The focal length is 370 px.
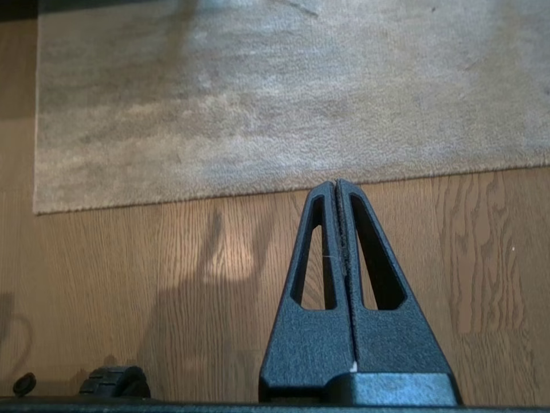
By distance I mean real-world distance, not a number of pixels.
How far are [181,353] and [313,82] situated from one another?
53.9 centimetres

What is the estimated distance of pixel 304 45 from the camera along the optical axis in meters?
0.70

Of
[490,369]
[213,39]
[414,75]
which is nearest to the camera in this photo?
[490,369]

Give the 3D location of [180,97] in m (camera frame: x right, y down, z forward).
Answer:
(-0.177, -0.206, 0.716)

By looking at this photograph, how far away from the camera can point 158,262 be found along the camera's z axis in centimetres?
68.2

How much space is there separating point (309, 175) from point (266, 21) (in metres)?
0.32

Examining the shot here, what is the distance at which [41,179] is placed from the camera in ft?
2.40

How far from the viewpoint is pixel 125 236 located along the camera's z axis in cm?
69.8

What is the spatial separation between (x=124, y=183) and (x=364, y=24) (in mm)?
541

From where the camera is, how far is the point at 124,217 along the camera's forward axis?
2.307 feet

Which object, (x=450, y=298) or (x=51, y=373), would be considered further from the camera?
(x=51, y=373)

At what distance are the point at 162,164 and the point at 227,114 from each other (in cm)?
15.2

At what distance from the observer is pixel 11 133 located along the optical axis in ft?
2.49

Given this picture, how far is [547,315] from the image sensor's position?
575mm

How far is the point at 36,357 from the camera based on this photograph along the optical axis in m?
0.69

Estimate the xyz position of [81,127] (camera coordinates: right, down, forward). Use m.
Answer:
(-0.367, -0.151, 0.734)

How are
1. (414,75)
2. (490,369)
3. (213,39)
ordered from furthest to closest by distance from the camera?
(213,39) → (414,75) → (490,369)

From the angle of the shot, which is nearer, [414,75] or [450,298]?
[450,298]

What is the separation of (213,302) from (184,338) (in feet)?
0.26

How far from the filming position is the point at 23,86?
77.0cm

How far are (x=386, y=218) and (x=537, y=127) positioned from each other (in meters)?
0.32

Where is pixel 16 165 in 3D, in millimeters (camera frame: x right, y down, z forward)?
(-494, -78, 748)
